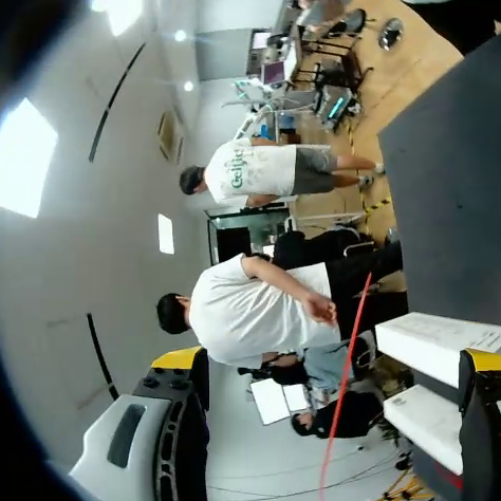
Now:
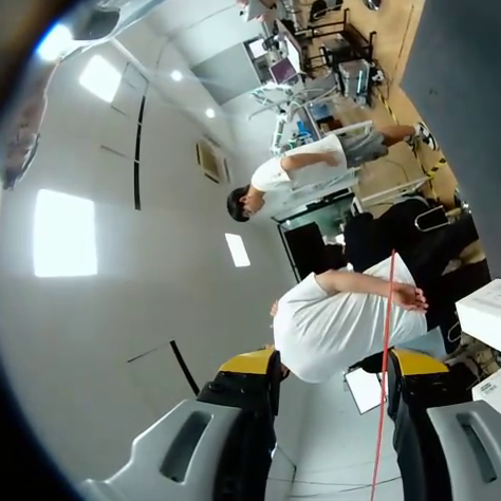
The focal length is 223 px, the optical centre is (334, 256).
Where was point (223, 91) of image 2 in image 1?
[209, 69]
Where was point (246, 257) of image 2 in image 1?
[172, 244]
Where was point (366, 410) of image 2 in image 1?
[271, 422]
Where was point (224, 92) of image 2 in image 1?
[209, 70]
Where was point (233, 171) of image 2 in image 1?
[184, 154]
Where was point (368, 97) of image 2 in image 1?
[336, 124]
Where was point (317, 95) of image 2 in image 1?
[292, 107]
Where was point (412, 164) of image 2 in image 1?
[354, 197]
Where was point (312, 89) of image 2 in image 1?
[289, 99]
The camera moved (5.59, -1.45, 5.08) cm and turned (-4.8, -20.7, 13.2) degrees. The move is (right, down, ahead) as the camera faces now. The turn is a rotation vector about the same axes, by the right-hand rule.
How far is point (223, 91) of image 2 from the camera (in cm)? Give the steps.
Match in image 1: (209, 69)
Lens distortion: too large to triangulate
Depth ≈ 369.8 cm
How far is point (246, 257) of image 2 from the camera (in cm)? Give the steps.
Match in image 1: (172, 244)
Lens distortion: too large to triangulate
Depth ≈ 376.7 cm
